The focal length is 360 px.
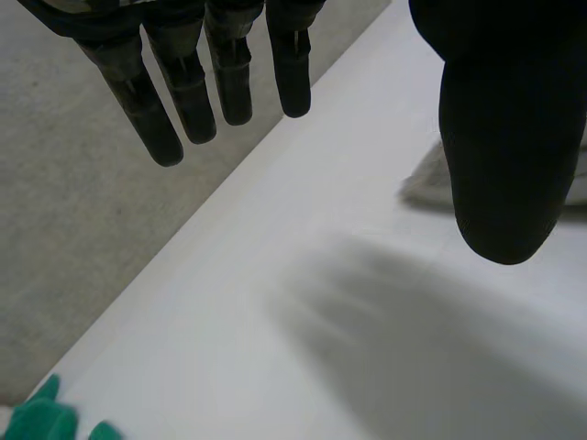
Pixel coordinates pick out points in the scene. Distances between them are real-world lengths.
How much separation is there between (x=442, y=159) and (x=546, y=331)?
0.156 meters

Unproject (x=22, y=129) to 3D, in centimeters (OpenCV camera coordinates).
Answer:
(-42.1, -14.5, 55.1)

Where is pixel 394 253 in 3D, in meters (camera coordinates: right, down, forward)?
(0.068, 0.021, 0.244)

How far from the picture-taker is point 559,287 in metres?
0.166

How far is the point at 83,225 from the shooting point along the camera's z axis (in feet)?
2.003

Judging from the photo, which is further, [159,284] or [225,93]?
[159,284]

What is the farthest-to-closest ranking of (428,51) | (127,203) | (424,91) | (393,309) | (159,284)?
(127,203), (159,284), (428,51), (424,91), (393,309)

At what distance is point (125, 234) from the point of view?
643 mm

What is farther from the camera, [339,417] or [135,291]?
[135,291]

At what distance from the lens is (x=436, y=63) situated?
40.8 centimetres

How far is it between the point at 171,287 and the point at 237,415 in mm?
286

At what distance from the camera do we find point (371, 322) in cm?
21.7

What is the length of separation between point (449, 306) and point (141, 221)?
1.926 ft

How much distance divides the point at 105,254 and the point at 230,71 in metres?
0.594

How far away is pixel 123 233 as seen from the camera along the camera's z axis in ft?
2.102

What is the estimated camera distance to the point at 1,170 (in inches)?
21.58

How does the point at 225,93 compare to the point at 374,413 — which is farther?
the point at 374,413

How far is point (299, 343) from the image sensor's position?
24.6cm

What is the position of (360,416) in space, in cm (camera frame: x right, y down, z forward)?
(3.3, 9.7, 18.0)

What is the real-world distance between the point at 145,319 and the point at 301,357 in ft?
1.021

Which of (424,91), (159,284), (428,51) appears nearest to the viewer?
(424,91)

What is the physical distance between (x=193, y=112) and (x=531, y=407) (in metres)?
0.180

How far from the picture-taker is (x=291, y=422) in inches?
8.09
